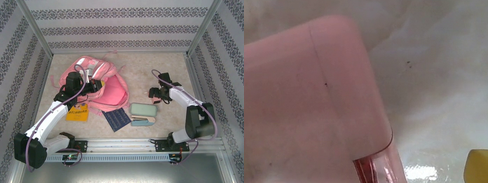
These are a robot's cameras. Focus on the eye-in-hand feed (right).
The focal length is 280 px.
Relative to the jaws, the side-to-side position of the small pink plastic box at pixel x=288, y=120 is 0.014 m left.
